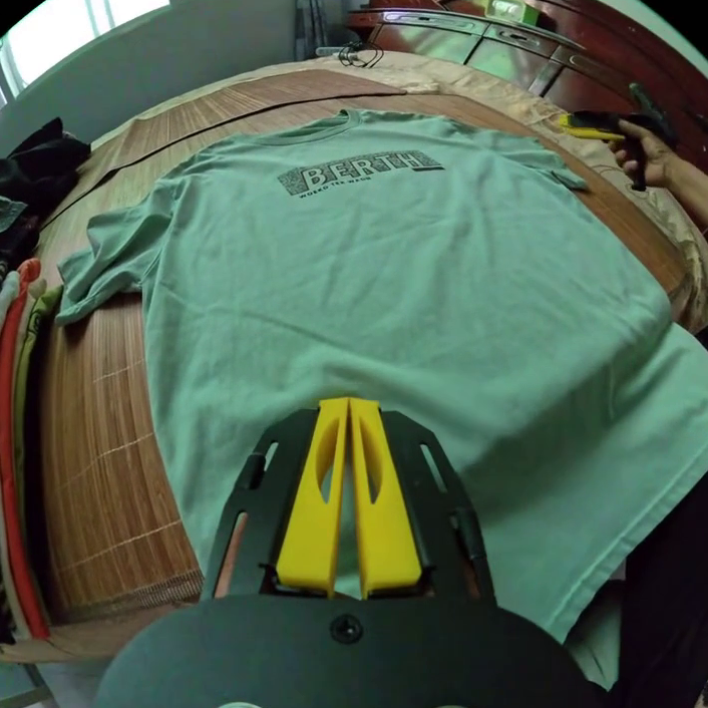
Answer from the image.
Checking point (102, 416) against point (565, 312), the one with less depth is point (102, 416).
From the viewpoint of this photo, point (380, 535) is 6.2 centimetres away.
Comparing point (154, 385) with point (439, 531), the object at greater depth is point (154, 385).
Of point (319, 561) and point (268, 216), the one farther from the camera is point (268, 216).
